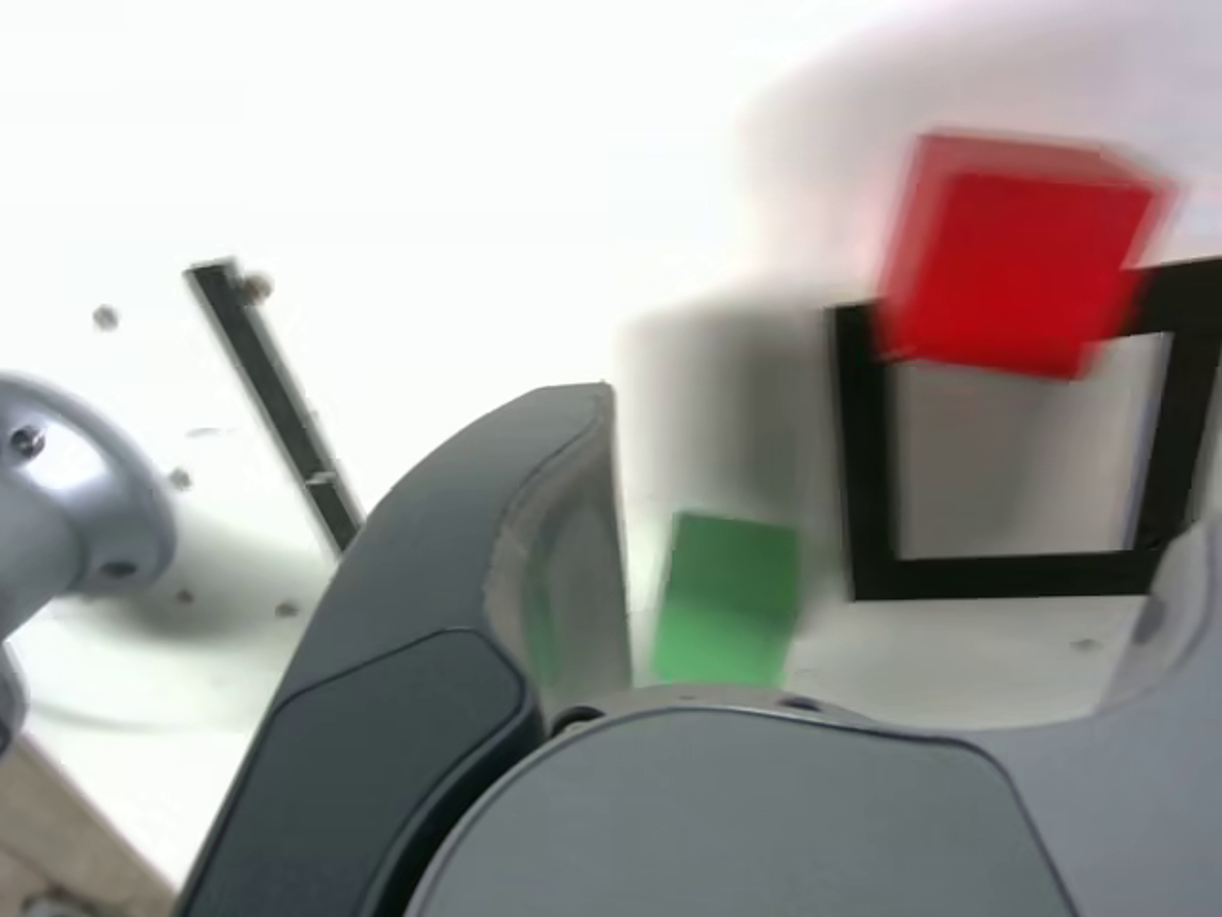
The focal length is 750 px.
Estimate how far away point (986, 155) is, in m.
0.150
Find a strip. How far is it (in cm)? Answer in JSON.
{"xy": [277, 402], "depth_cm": 25.4}
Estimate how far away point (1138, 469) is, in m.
0.203
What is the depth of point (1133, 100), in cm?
15.7
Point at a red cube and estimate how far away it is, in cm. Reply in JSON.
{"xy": [1024, 249], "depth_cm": 14.3}
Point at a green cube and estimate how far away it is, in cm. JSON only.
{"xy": [726, 598], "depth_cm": 21.3}
